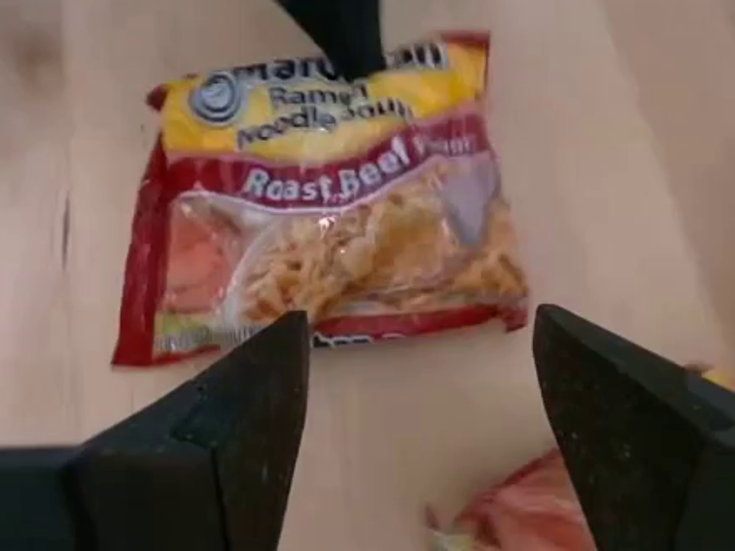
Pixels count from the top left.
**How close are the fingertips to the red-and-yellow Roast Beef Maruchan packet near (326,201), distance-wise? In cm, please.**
10.3cm

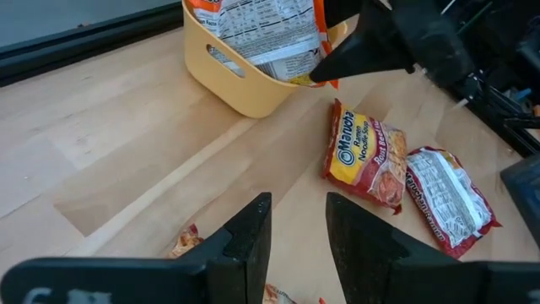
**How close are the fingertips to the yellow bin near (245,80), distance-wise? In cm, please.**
18.9cm

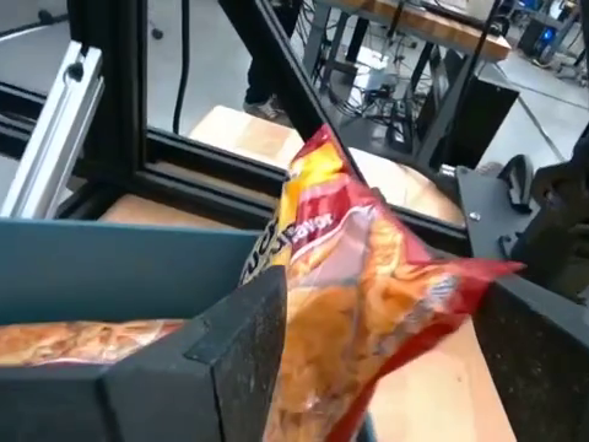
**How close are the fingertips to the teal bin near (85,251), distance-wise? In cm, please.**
14.2cm

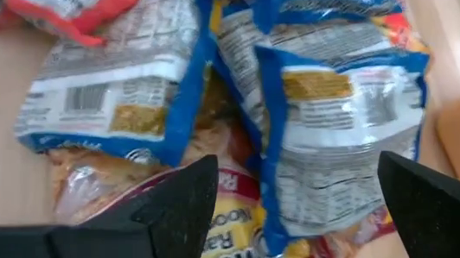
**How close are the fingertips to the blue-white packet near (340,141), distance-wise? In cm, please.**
3.9cm

